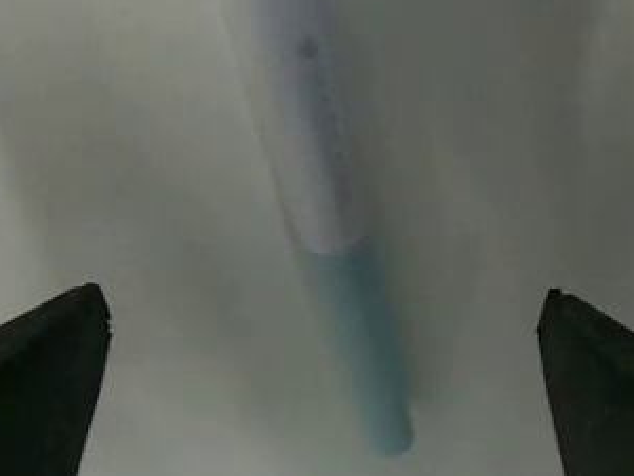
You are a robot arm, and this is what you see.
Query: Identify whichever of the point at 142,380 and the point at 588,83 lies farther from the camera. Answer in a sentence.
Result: Depth comparison of the point at 142,380 and the point at 588,83: the farther is the point at 142,380.
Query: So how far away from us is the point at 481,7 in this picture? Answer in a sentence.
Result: In camera coordinates, the point at 481,7 has a depth of 13.8cm.
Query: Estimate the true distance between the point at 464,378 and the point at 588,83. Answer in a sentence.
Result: The 3D distance between the point at 464,378 and the point at 588,83 comes to 8.2cm.
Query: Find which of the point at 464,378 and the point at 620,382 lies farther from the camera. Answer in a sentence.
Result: Ranking the point at 464,378 and the point at 620,382 by depth, the farther comes out as the point at 464,378.
